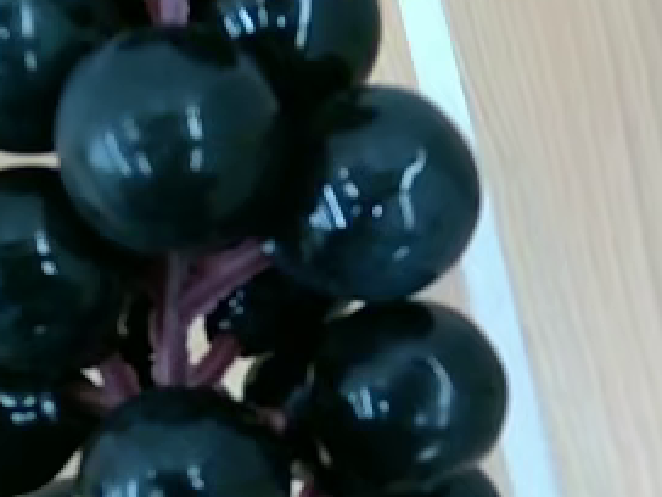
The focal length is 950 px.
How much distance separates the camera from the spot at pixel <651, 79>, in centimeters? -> Estimated at 29.1 cm.
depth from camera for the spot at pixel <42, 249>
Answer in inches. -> It's 3.7 in away.
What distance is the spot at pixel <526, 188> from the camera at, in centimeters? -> I'd say 28.0 cm.
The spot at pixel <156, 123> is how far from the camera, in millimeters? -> 87 mm, roughly.
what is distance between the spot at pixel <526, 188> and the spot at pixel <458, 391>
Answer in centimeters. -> Around 18.9 cm, point to point.
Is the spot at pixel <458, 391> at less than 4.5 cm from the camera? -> No
